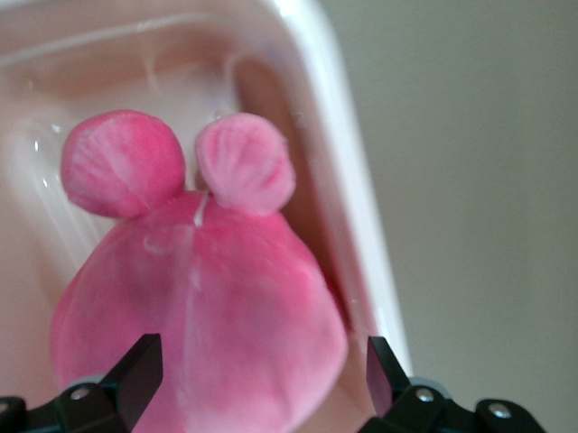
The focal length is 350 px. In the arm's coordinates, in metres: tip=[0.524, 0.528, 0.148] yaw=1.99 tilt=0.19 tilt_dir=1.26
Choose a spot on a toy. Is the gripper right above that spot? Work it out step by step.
Toy: pixel (208, 270)
Where the gripper would land: (265, 325)
Error right in the picture ≈ -0.029 m
Error up in the picture ≈ 0.027 m
Picture right, in the arm's axes = (cos(yaw), sin(yaw)) = (cos(1.99), sin(1.99)) = (-0.407, 0.913)
Picture up, in the arm's axes = (-sin(yaw), cos(yaw)) = (-0.913, -0.407)
Move = error right * picture right + error up * picture up = -0.029 * (-0.407, 0.913) + 0.027 * (-0.913, -0.407) = (-0.013, -0.037) m
New position = tip + move = (0.524, 0.528) + (-0.013, -0.037) = (0.511, 0.491) m
Length of the move = sqrt((-0.013)^2 + (-0.037)^2) = 0.039 m
Lined up (within 0.02 m)? 0.039 >= 0.02, so no
